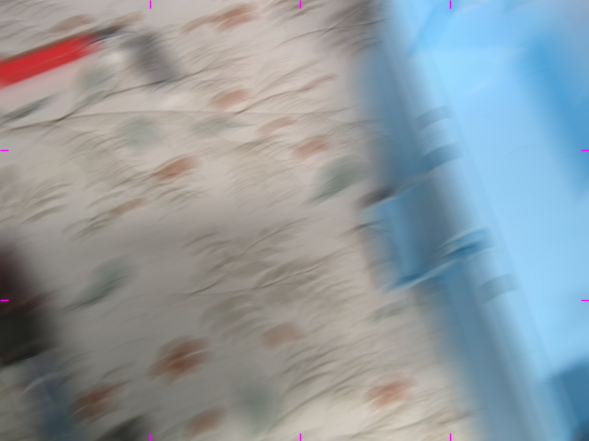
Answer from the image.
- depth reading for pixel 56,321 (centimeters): 22.1
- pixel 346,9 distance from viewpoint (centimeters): 31.1
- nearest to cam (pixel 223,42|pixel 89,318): pixel 89,318
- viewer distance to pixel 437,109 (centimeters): 20.2
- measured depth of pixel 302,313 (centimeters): 23.5
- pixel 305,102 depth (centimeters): 27.9
